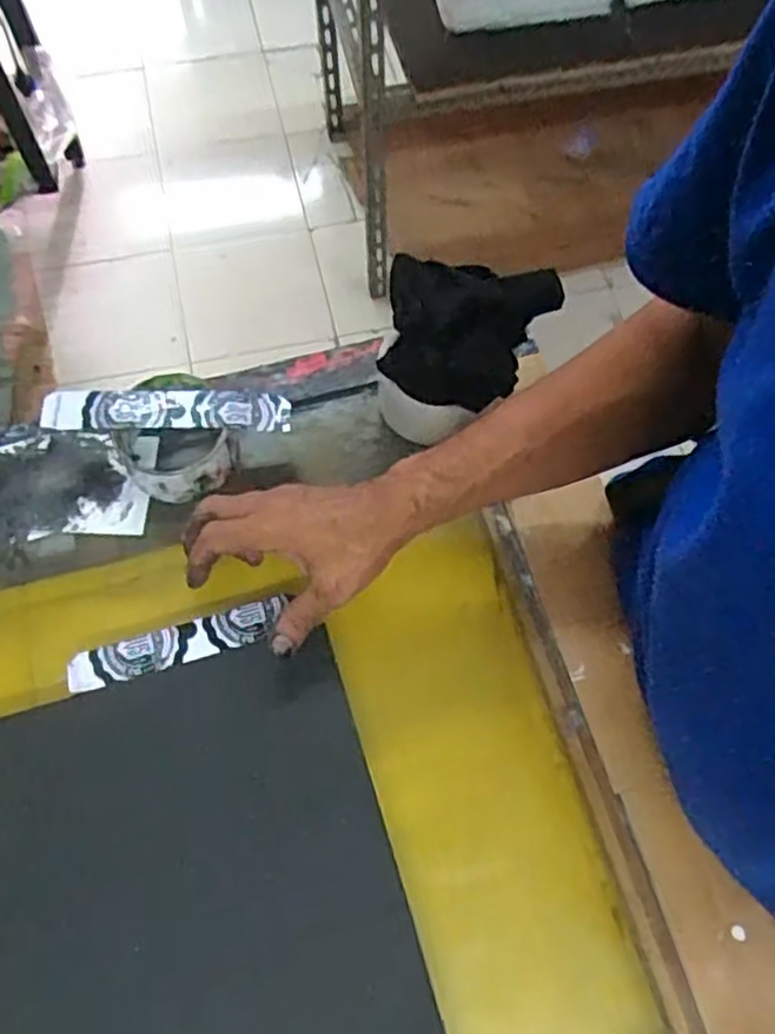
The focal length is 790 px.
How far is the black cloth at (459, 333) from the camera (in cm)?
55.9
